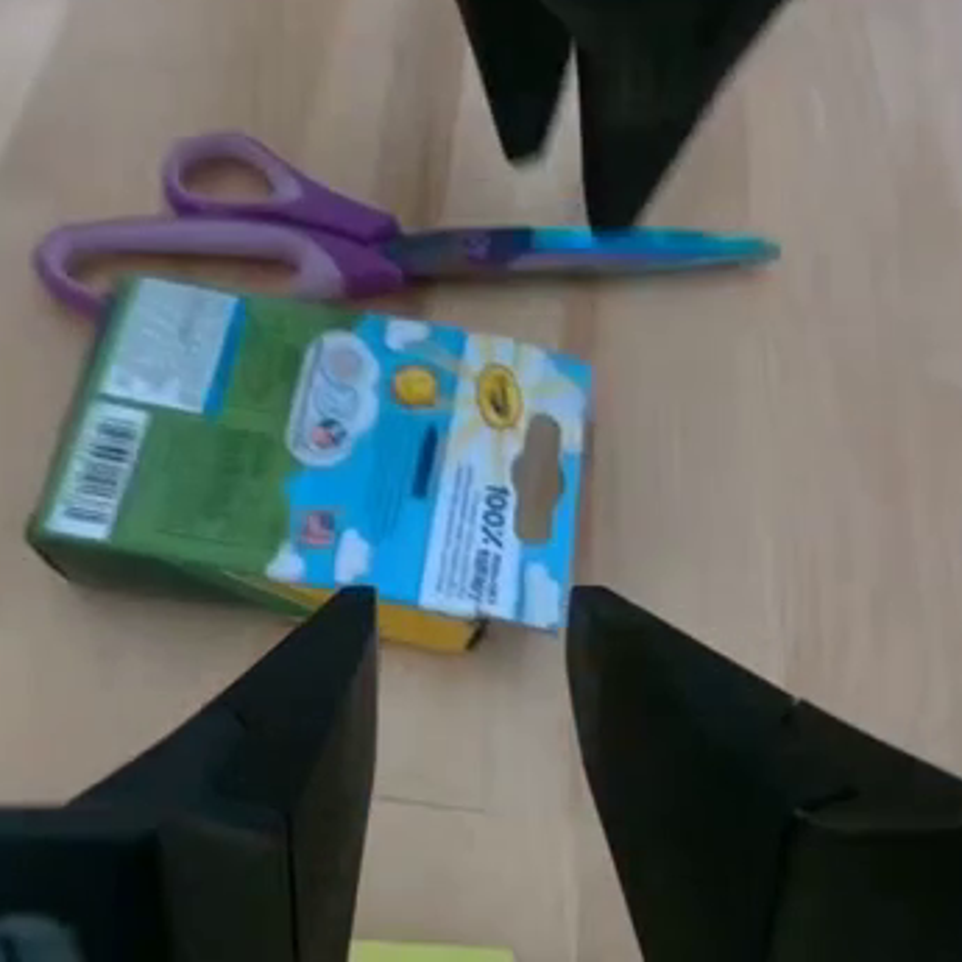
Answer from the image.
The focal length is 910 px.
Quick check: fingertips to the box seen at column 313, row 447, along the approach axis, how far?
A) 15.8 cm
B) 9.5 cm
B) 9.5 cm

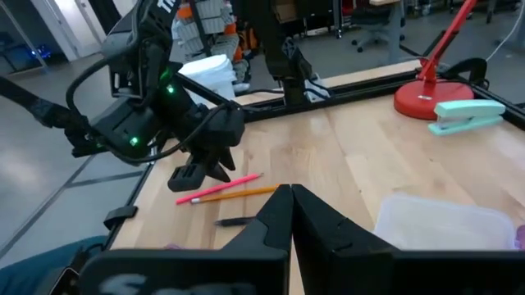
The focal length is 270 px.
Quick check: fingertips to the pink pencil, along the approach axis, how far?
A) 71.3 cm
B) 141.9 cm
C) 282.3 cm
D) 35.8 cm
D) 35.8 cm

